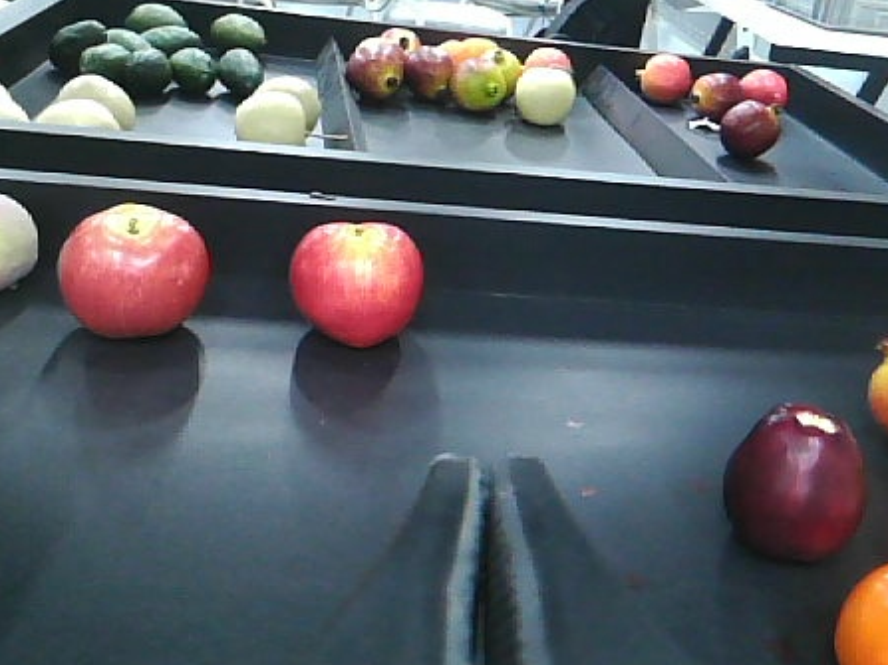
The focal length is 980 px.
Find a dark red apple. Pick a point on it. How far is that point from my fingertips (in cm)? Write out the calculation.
Where the fingertips would meet: pixel (489, 530), depth ≈ 12.0 cm
Dark red apple: pixel (797, 479), depth ≈ 53.4 cm
Forward = object depth − fingertip depth = 53.4 − 12.0 = 41.4 cm
Right of the fingertips ≈ 16.7 cm
Down from the fingertips ≈ 7.5 cm
Total distance = √(forward² + right² + down²) = √(41.4² + 16.7² + 7.5²) = 45.3 cm
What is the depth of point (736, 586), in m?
0.54
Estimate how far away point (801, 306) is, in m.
0.89
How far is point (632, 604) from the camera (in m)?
0.08
